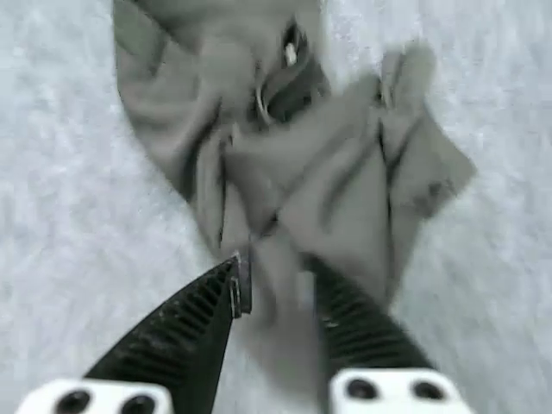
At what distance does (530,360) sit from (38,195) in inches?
11.23

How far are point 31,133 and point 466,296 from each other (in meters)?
0.251

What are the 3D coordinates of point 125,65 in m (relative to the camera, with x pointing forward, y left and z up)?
(0.192, 0.069, 0.066)

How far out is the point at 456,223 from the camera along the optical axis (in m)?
0.221

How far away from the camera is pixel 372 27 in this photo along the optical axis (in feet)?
0.704

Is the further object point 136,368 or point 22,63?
point 22,63

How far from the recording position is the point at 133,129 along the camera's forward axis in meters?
0.200

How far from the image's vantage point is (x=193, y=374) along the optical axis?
0.273 feet

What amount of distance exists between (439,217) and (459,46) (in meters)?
0.095

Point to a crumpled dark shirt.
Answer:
[328,198]

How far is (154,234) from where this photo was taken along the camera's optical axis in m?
0.204

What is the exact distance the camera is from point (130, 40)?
193 mm

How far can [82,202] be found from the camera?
0.668 ft

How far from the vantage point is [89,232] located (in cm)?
20.3

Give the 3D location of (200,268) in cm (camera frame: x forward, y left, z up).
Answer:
(20.5, 3.5, -3.5)

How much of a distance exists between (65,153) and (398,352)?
0.613ft

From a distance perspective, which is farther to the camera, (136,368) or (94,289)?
(94,289)
